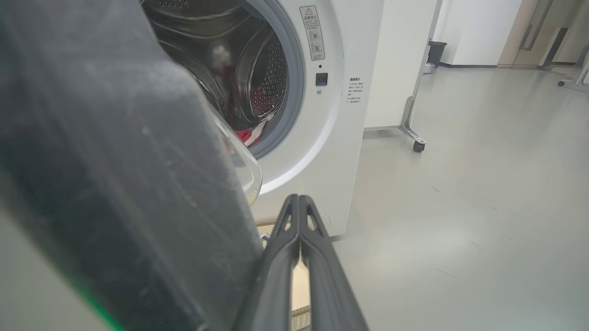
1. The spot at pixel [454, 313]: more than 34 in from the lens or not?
No.
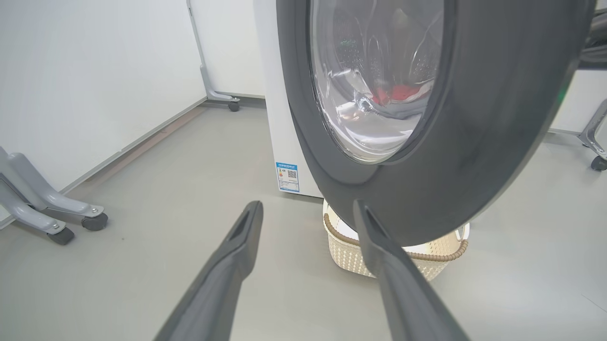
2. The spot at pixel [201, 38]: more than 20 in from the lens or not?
Yes.
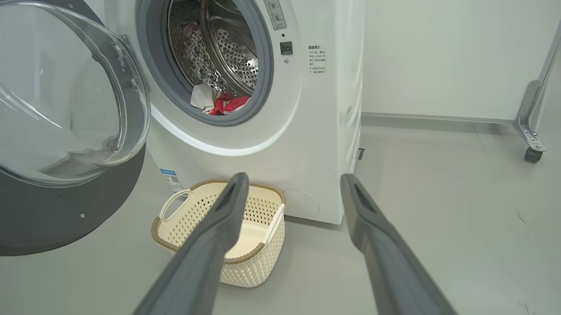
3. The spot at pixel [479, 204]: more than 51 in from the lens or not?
No.
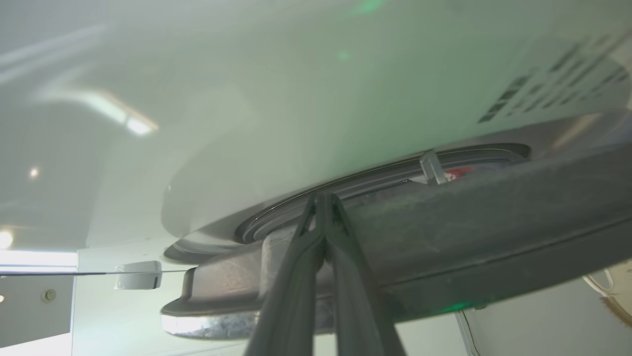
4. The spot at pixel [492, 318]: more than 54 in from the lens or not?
No.
